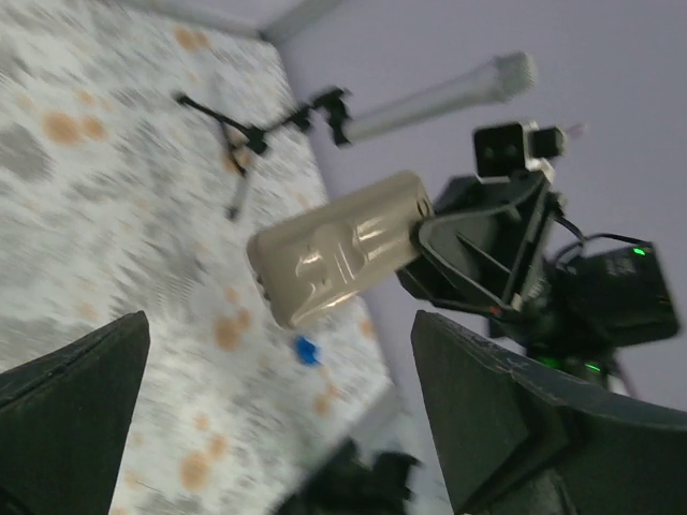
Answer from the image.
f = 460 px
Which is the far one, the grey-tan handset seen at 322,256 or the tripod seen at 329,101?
tripod
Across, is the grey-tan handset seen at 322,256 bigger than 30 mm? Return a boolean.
true
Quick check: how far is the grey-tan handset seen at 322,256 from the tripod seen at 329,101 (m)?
0.421
